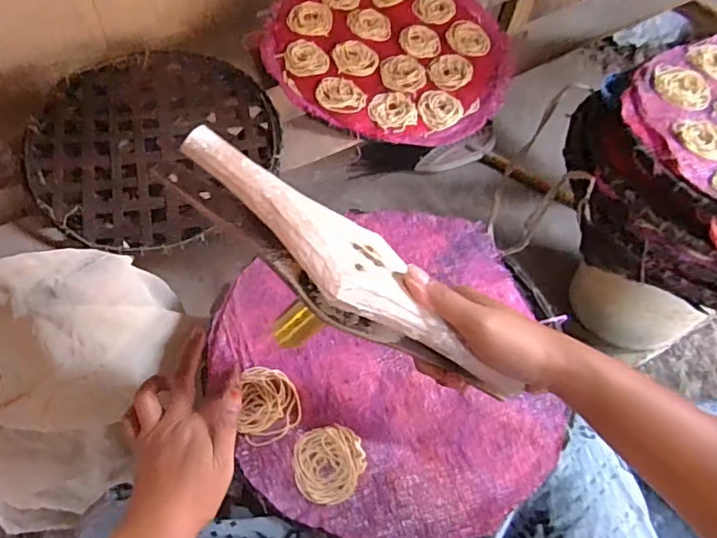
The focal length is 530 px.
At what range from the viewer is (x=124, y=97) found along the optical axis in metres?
0.751

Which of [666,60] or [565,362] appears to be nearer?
[565,362]

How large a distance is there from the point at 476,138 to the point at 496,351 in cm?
97.4

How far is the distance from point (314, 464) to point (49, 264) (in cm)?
36.5

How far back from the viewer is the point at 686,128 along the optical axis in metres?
0.725

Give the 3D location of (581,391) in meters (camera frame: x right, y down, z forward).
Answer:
(0.146, 0.082, 0.376)

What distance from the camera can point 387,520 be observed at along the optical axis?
0.447 metres

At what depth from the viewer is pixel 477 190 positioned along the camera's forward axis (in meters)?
1.219

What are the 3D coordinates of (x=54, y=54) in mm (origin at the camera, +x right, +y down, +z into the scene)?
(-551, -388, 915)

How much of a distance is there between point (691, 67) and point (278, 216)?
27.61 inches

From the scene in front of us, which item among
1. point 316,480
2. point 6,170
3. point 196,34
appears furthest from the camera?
point 196,34

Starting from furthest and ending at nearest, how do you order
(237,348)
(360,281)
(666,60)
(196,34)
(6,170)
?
(196,34)
(666,60)
(6,170)
(237,348)
(360,281)

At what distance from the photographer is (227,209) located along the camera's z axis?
0.388 metres

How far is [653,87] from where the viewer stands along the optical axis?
0.766 metres

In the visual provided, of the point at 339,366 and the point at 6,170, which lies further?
the point at 6,170

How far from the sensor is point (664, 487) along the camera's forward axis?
1.245ft

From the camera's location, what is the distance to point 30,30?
87.6cm

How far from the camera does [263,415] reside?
1.576 feet

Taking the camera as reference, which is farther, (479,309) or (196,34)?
(196,34)

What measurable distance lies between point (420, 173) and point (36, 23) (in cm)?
81.2

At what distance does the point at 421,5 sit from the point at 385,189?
38.6 centimetres

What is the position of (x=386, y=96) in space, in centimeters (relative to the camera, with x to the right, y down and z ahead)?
(3.7, -25.9, 82.8)

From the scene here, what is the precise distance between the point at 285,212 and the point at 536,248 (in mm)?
838
